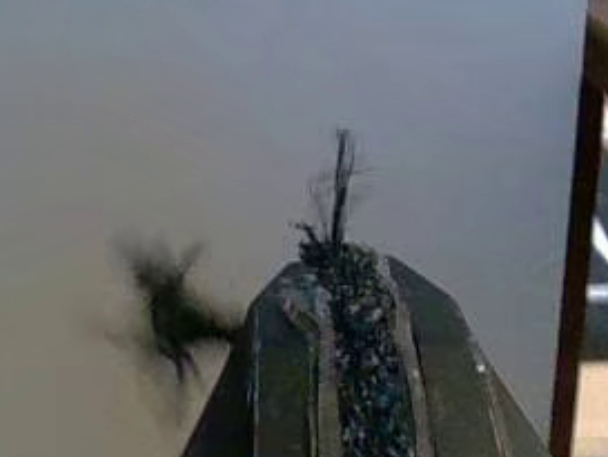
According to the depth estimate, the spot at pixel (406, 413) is 8 centimeters from the camera.
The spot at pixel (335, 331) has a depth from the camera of 9 centimeters.
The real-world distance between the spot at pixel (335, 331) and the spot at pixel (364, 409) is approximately 1 centimeter.
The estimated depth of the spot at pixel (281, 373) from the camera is 8 centimeters.
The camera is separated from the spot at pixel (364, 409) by 8 centimeters.
